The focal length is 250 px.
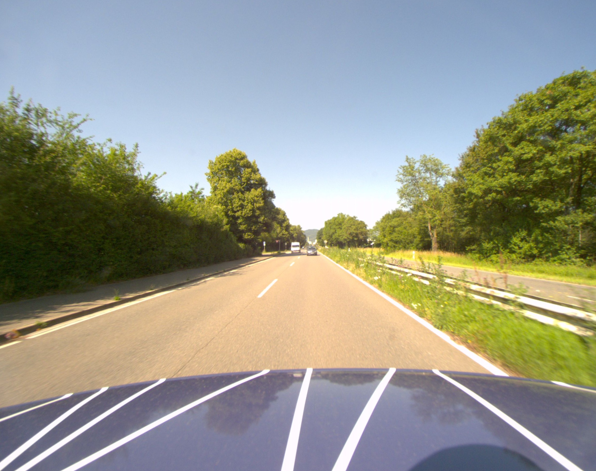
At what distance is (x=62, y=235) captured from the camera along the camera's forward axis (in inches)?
345

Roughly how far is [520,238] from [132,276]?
25.2 m

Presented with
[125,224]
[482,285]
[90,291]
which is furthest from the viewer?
[125,224]

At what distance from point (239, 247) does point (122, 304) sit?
70.5 feet

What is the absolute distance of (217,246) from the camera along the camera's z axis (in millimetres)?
22261

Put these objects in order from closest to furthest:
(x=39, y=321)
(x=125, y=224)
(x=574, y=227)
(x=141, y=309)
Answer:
1. (x=39, y=321)
2. (x=141, y=309)
3. (x=125, y=224)
4. (x=574, y=227)

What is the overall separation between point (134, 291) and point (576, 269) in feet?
70.3

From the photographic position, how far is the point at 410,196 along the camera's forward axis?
109ft

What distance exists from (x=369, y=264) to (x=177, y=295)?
8.96m

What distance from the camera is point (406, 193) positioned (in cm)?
3430

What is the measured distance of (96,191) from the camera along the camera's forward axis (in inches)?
392

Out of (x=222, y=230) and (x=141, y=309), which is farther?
(x=222, y=230)

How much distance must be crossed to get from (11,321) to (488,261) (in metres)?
26.8

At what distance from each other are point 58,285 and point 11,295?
1.34 metres

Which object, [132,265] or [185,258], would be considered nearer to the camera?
[132,265]

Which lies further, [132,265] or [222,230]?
[222,230]

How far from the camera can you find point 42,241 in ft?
26.9

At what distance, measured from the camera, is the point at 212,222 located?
20675 mm

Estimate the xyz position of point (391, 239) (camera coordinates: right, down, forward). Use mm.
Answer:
(16604, 807, 42769)

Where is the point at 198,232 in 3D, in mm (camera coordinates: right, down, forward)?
(-7724, -172, 19605)

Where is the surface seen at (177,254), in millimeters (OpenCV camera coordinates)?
(-7429, 1229, 15525)

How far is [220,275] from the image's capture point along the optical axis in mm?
15430

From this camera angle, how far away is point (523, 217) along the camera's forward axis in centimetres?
1782
